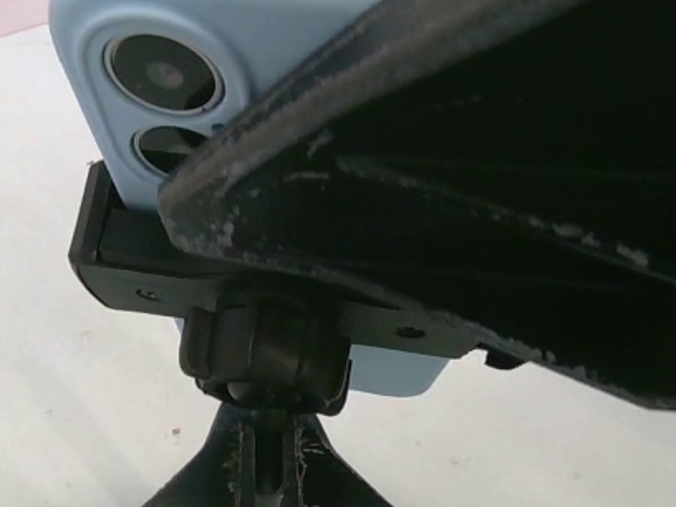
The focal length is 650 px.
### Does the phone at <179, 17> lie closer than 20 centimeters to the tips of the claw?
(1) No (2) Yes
2

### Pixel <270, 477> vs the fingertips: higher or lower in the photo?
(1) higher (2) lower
2

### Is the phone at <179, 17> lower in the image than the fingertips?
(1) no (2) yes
1

